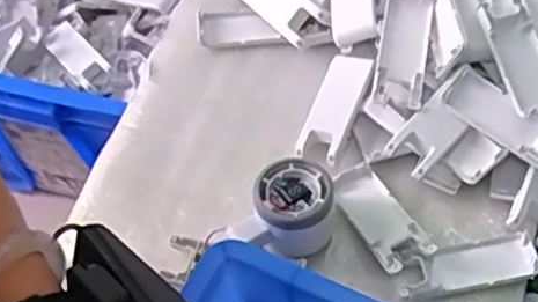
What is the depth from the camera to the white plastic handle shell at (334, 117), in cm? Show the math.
Opposite edges: (371, 59), (327, 164)
Real size parallel to the image plane ≈ 9.5 cm
Size in the image = sqrt((371 - 327)^2 + (164 - 59)^2) = 114 px
Focal length ≈ 720 px
Distance from the camera = focal length * real size / size in the image = 720 * 9.5 / 114 = 60.0 cm
